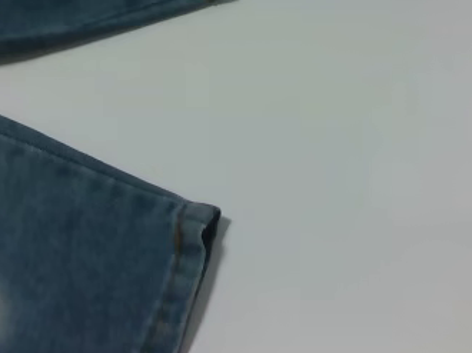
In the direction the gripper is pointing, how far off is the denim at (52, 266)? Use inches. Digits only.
9.9
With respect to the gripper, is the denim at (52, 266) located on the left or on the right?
left
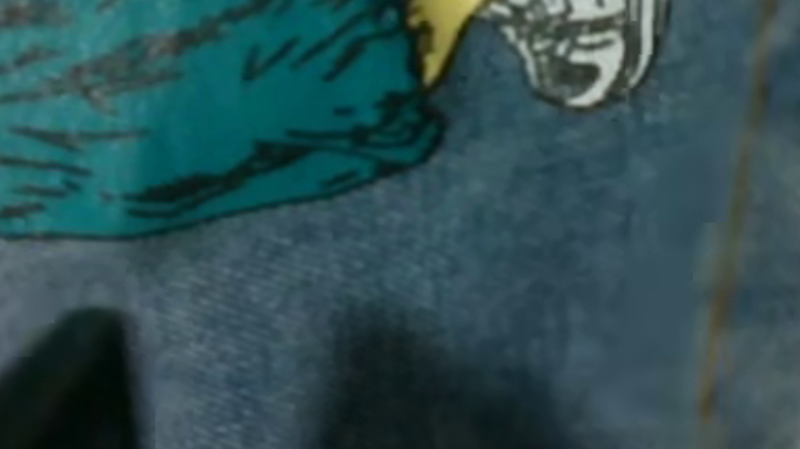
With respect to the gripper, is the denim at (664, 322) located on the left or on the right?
right
